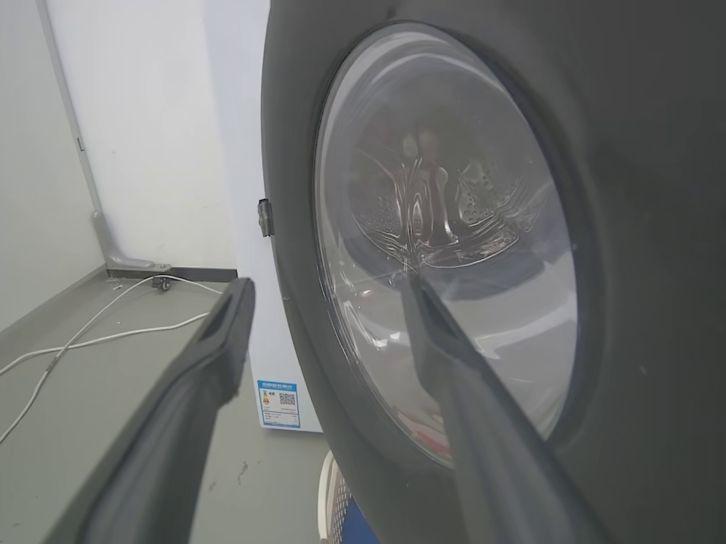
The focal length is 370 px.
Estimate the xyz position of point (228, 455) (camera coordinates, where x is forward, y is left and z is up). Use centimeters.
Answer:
(66.8, 24.5, -33.4)

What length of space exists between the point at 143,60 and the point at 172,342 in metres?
0.746

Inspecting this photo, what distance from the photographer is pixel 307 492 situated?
60.9 centimetres

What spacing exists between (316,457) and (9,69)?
111.3cm

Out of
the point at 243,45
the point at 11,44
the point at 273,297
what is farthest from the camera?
the point at 11,44

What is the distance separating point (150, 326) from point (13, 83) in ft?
2.253

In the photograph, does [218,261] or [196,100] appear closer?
[196,100]

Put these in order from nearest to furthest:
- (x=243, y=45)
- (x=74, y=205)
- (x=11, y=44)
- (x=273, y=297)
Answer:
(x=243, y=45)
(x=273, y=297)
(x=11, y=44)
(x=74, y=205)

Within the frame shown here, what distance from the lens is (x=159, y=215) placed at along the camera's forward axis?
1.134 metres

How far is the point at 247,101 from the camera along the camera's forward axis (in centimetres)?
42.2

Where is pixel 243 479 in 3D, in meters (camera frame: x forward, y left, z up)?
(0.629, 0.205, -0.355)

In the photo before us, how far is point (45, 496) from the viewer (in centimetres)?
58.9

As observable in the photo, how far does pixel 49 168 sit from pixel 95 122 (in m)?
0.183

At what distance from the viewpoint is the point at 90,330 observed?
3.271 ft

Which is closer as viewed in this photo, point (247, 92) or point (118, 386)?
point (247, 92)

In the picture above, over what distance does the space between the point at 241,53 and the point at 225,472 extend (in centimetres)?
65.1

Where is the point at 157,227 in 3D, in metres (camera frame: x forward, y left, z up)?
(1.154, 0.661, 0.145)

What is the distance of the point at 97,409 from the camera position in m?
0.758

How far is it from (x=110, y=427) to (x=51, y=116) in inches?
32.54

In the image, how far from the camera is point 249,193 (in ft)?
1.548

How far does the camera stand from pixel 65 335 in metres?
0.976

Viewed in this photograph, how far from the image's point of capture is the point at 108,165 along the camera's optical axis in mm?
1063
